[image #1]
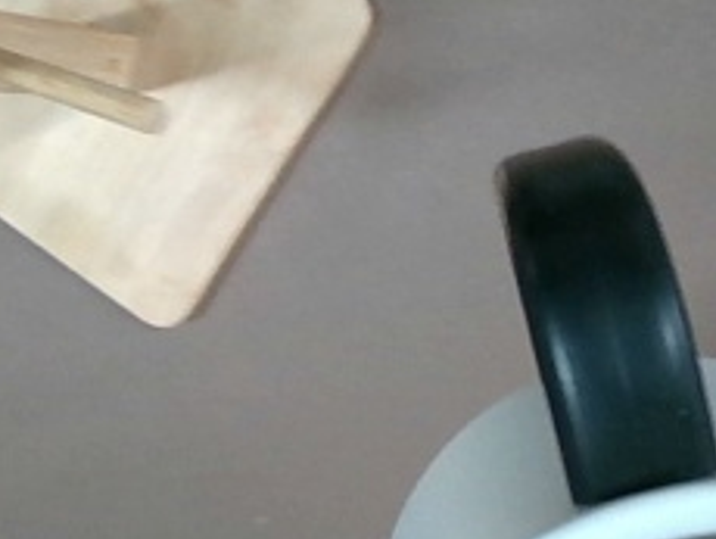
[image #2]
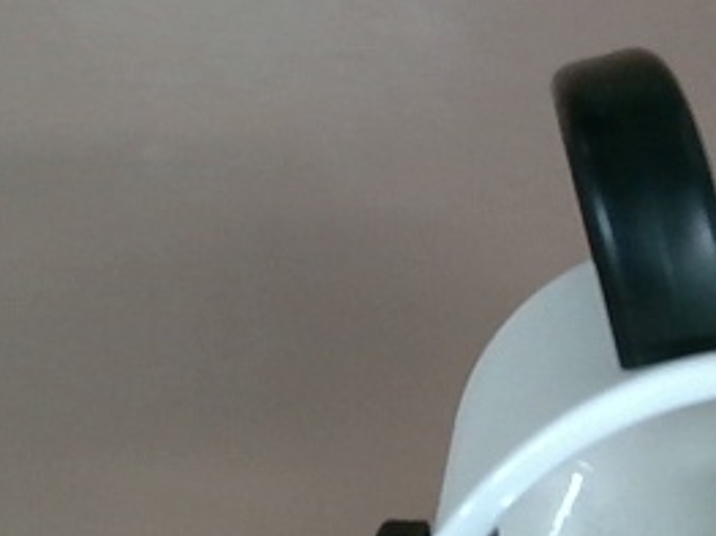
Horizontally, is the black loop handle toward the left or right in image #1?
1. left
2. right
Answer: 2
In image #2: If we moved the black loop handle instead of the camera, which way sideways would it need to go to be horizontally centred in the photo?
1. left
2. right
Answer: 1
